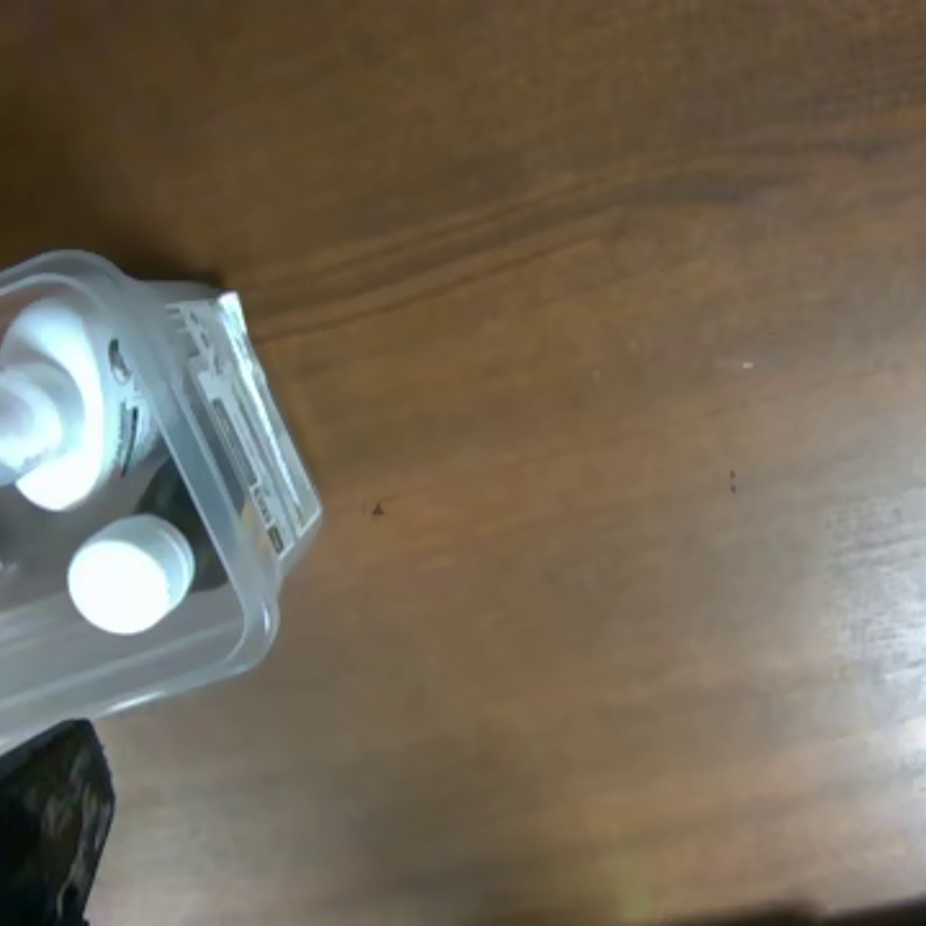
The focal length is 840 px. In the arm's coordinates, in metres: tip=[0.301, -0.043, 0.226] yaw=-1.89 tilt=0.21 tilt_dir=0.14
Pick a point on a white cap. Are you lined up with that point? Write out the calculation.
White cap: pixel (129, 577)
Spot straight below the gripper: (548, 408)
Error right in the picture ≈ -0.112 m
Error up in the picture ≈ -0.031 m
Picture right, in the arm's axes = (cos(yaw), sin(yaw)) = (cos(-1.89), sin(-1.89)) = (-0.314, -0.949)
Picture up, in the arm's axes = (-sin(yaw), cos(yaw)) = (0.949, -0.314)
Move = error right × picture right + error up × picture up = -0.112 × (-0.314, -0.949) + (-0.031) × (0.949, -0.314) = (0.006, 0.116) m
Goal = tip + move = (0.301, -0.043) + (0.006, 0.116) = (0.307, 0.073) m
Length of the move = √(0.006² + 0.116²) = 0.116 m
Lined up (within 0.02 m)? 0.116 ≥ 0.02, so no
